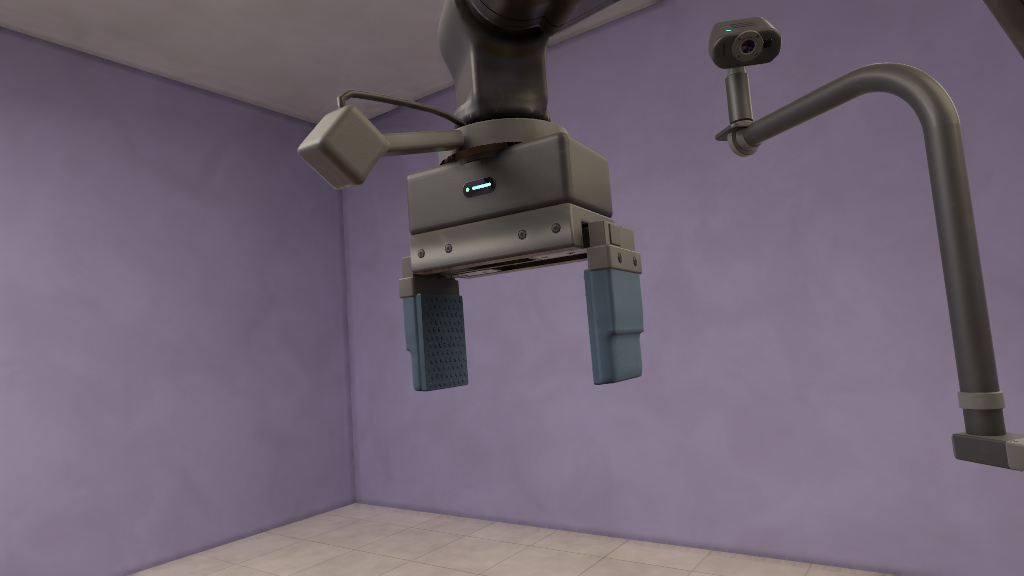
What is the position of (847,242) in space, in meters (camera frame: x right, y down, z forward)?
(1.414, -0.192, 2.551)

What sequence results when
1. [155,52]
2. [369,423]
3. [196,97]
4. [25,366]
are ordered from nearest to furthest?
[25,366] → [155,52] → [196,97] → [369,423]

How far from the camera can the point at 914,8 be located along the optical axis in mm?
2445

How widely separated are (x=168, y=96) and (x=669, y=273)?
300.0 cm

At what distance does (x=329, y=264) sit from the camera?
4.301 meters

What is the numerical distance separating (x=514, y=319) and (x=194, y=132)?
7.244 ft

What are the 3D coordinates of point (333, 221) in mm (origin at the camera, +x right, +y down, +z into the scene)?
(-1290, -481, 4374)

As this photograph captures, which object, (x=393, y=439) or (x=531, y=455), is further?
(x=393, y=439)

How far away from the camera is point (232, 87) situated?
369.0 centimetres

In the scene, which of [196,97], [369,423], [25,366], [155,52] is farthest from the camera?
[369,423]

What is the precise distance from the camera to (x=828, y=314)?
8.469ft

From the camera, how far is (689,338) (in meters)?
2.924

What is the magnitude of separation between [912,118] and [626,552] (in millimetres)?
2257

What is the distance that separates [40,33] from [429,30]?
1.896 meters

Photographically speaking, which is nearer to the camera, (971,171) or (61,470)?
(971,171)

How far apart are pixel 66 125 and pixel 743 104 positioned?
135.16 inches

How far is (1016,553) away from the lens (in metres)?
2.198

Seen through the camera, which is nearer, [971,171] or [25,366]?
[971,171]

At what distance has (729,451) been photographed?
2.795m

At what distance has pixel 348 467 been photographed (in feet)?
13.893

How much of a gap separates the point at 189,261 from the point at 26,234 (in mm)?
768

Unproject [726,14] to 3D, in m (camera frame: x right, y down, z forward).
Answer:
(1.022, -1.303, 2.882)

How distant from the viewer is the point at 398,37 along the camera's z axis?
324.7 centimetres
